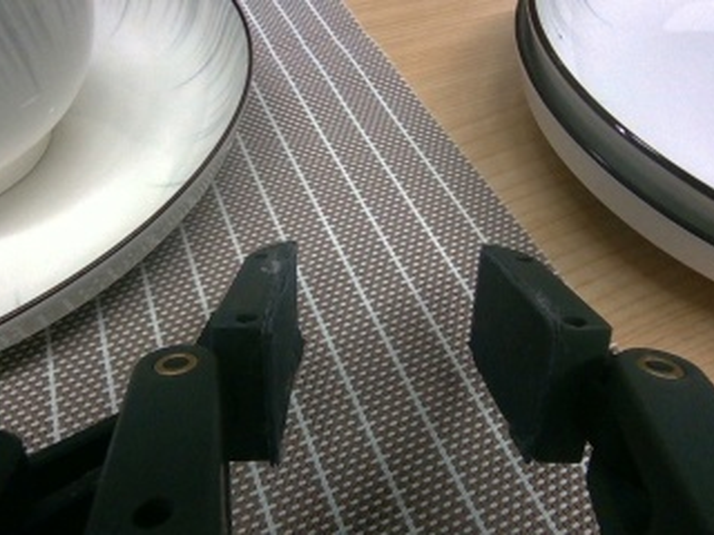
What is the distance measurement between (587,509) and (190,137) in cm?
13.7

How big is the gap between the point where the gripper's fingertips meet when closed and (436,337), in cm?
1.7

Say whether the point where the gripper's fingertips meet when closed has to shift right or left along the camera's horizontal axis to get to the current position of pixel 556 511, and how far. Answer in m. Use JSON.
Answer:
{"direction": "right", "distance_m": 0.034}

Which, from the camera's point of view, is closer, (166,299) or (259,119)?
(166,299)

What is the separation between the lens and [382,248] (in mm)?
133

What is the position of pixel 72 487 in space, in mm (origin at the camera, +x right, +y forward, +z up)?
(-37, 62, -29)

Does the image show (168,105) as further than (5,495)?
Yes

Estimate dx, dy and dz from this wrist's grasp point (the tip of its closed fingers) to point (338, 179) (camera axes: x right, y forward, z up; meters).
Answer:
(-0.012, 0.034, 0.035)

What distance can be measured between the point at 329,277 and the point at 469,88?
0.311 feet

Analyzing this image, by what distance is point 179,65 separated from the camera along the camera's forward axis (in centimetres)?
16.2

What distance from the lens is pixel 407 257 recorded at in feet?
0.433

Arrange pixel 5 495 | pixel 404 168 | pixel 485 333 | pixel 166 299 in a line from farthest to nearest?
1. pixel 404 168
2. pixel 166 299
3. pixel 485 333
4. pixel 5 495

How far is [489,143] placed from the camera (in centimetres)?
15.8

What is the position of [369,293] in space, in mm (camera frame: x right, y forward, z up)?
(3, 126, -7)

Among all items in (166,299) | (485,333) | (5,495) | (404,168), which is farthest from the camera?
(404,168)

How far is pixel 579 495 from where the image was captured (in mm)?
99

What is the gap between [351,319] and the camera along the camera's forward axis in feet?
0.397

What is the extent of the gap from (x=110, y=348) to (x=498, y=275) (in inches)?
3.63

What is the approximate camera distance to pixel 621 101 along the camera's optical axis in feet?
0.490

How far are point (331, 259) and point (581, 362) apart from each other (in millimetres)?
78

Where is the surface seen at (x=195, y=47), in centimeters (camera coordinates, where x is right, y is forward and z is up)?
(-5.4, 16.0, 7.3)

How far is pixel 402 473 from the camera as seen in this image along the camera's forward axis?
10.1 cm

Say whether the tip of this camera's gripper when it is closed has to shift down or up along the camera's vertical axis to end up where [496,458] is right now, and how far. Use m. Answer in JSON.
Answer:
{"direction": "down", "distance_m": 0.033}

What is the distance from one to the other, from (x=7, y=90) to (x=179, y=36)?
82mm

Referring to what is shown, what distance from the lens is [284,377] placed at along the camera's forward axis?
85 millimetres

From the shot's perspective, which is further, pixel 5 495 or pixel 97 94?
pixel 97 94

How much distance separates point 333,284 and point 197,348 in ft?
0.194
